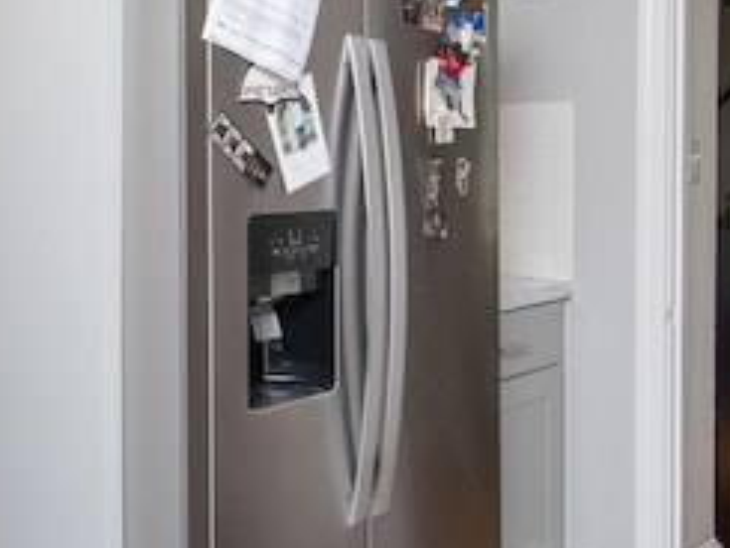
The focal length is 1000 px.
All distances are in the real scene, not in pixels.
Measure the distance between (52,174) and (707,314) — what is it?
6.90 feet

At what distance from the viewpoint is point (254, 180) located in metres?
1.65

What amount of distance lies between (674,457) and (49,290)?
6.13 ft

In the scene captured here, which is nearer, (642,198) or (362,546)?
(362,546)

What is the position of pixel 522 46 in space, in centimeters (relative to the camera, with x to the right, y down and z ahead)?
(45, -68, 307)

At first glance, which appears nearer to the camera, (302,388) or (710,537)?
(302,388)

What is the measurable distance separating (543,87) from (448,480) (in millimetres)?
1338

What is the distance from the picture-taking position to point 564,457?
3.08 metres

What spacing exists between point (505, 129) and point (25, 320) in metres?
1.74

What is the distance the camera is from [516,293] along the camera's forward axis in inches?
112

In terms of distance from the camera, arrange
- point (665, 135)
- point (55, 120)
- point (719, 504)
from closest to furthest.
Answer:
point (55, 120)
point (665, 135)
point (719, 504)

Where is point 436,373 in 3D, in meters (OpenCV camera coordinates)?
(0.13, 0.20, 2.11)

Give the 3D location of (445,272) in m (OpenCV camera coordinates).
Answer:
(0.15, -0.01, 2.12)

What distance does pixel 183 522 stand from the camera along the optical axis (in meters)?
1.61

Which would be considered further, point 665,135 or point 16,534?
point 665,135

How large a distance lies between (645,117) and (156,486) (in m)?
1.78

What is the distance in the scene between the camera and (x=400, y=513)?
2.04 metres

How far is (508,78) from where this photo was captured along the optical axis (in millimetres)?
3099

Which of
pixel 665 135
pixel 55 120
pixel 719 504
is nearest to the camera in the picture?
pixel 55 120

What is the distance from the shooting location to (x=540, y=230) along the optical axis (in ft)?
10.1

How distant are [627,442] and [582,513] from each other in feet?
0.86

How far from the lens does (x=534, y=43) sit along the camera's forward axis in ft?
9.98

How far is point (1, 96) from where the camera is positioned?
183 cm
